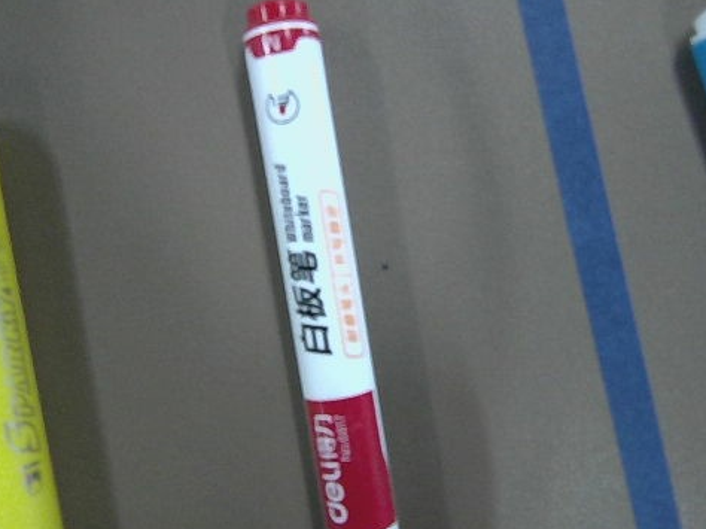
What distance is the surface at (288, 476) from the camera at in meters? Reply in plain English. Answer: Around 0.154 metres.
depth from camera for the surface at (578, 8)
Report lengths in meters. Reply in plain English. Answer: Approximately 0.151 metres.
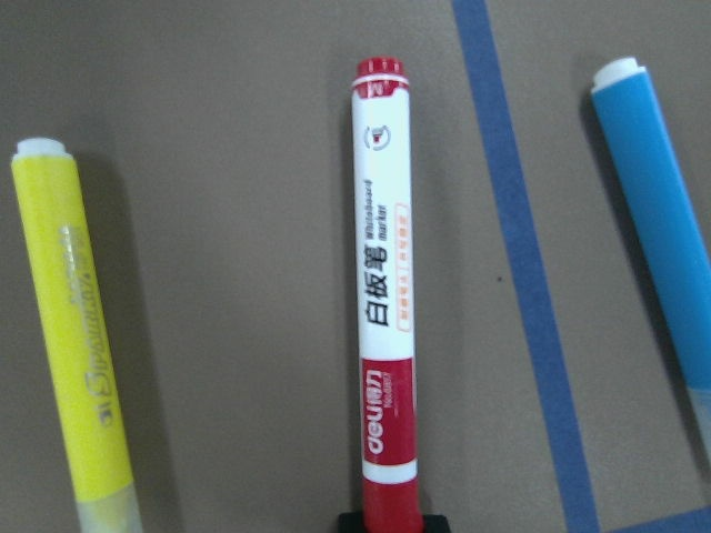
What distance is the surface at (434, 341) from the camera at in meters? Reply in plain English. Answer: Around 0.155 metres.
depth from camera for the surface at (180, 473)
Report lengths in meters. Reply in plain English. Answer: Approximately 0.153 metres.
